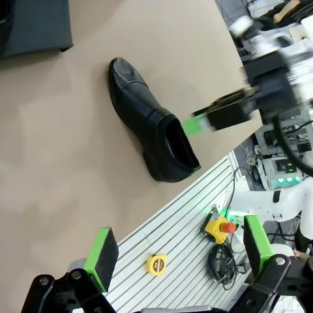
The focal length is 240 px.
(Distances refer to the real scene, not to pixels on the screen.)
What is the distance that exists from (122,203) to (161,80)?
0.30 metres

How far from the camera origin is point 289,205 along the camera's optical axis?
27.04 inches

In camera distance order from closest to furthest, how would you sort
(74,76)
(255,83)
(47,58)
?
(255,83), (47,58), (74,76)

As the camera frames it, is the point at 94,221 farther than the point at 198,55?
No

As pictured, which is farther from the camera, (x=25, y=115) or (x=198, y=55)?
(x=198, y=55)

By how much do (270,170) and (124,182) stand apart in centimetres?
261.4

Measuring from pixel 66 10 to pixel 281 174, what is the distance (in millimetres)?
2781

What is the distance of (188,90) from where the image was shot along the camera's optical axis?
1.999ft

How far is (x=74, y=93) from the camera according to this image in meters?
0.41

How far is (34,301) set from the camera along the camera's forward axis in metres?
0.08

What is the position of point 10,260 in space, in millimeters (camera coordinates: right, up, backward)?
(-233, -160, -297)

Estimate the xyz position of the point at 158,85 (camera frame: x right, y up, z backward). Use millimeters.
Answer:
(2, 166, -542)

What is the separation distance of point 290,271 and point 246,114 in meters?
0.26

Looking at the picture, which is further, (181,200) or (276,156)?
(276,156)

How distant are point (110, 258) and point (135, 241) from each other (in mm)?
515

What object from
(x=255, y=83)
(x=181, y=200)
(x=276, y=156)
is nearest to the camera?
(x=255, y=83)

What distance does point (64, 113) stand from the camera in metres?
0.39

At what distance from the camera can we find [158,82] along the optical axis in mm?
543

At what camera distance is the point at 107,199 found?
0.43 metres

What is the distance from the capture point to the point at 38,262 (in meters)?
0.33

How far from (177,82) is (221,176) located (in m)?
0.44

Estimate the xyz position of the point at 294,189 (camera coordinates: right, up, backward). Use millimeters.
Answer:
(473, -113, -716)

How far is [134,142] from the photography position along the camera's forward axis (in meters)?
0.48
